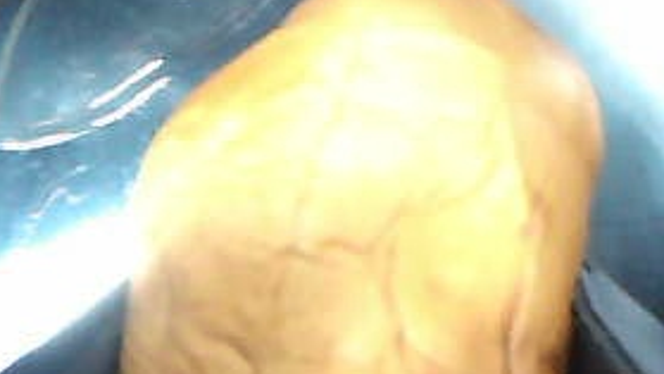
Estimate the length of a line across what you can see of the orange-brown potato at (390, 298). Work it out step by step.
True size ≈ 4.2 cm
Edge pixels: (130, 279), (569, 312)
Size in pixels = √((569 - 130)² + (312 - 279)²) = 440 px
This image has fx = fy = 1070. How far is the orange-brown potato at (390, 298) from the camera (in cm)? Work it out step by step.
Distance from the camera = focal length × true size / size in pixels = 1070 × 4.2 / 440 = 10.2 cm
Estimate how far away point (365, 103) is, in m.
0.099
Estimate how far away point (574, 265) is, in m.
0.105
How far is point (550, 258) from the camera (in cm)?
10.0
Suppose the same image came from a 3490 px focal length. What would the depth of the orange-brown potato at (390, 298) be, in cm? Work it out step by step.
Distance from the camera = focal length × true size / size in pixels = 3490 × 4.2 / 440 = 33.3 cm
